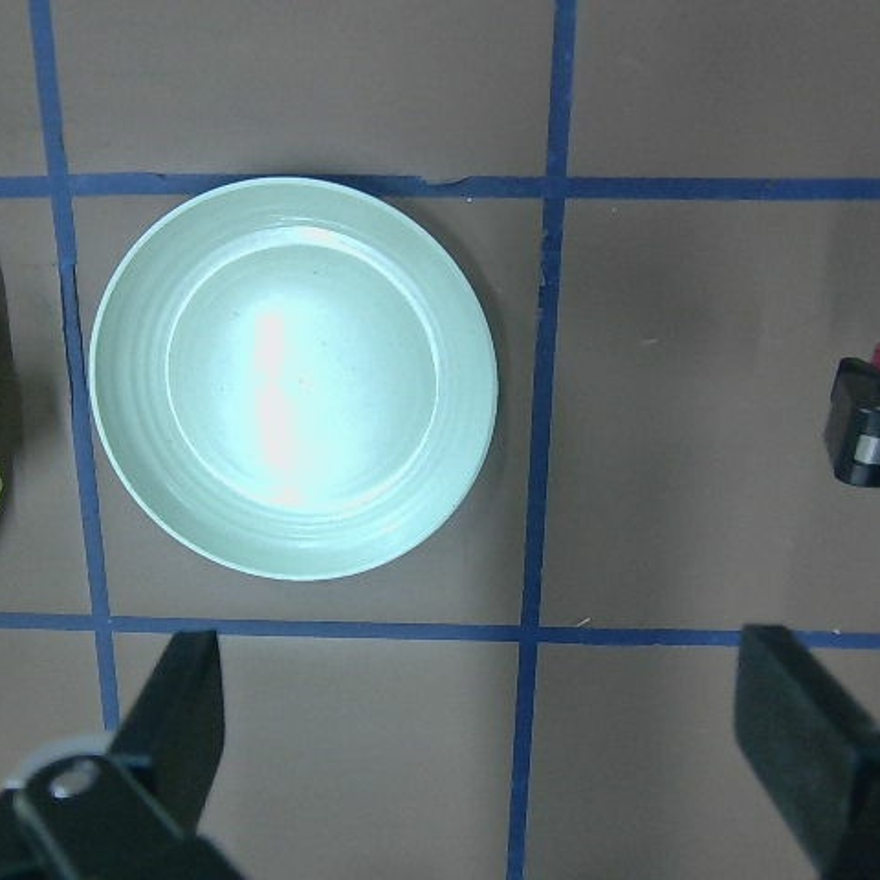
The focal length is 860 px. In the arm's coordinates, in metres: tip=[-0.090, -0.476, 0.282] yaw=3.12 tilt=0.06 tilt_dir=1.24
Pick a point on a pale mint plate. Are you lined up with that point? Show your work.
Pale mint plate: pixel (294, 367)
Spot straight below the gripper: (461, 373)
Offset right in the image ≈ -0.083 m
Offset up in the image ≈ 0.003 m
Image right, in the arm's axes = (cos(yaw), sin(yaw)) = (cos(3.12), sin(3.12)) = (-1.000, 0.022)
Image up, in the arm's axes = (-sin(yaw), cos(yaw)) = (-0.022, -1.000)
Move = offset right · image right + offset up · image up = -0.083 · (-1.000, 0.022) + 0.003 · (-0.022, -1.000) = (0.083, -0.005) m
Target = tip + move = (-0.090, -0.476) + (0.083, -0.005) = (-0.007, -0.481) m
Length of the move = √(0.083² + (-0.005)²) = 0.083 m
Lined up (within 0.02 m)? 0.083 ≥ 0.02, so no
